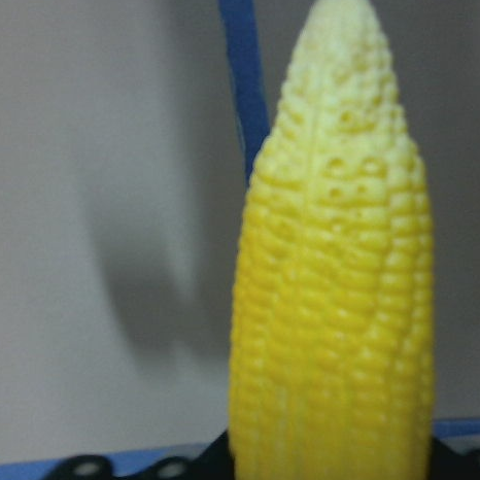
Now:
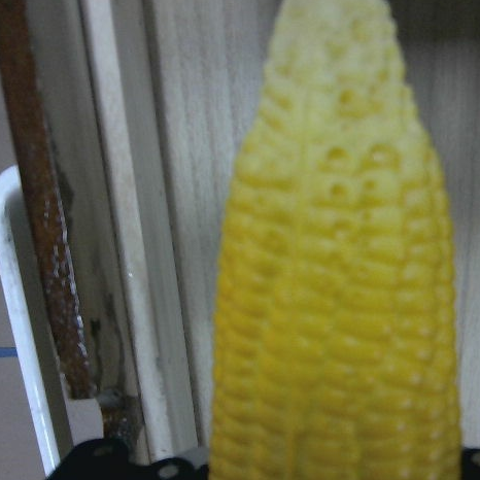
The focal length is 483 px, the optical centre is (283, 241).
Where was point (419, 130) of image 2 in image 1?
moved
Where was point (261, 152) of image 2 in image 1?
moved
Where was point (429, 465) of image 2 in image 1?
moved
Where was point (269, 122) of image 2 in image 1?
moved
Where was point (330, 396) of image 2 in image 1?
moved
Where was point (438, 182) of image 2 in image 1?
moved
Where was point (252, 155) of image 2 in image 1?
moved
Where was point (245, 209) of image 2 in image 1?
moved
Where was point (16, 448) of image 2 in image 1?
out of view
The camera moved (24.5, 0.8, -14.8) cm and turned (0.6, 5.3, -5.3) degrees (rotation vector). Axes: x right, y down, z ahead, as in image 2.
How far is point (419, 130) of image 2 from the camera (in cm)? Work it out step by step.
Match in image 1: it moved, so can't triangulate
Estimated depth ≈ 9.9 cm
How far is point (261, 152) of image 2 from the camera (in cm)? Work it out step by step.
Match in image 1: it moved, so can't triangulate
Estimated depth ≈ 9.5 cm
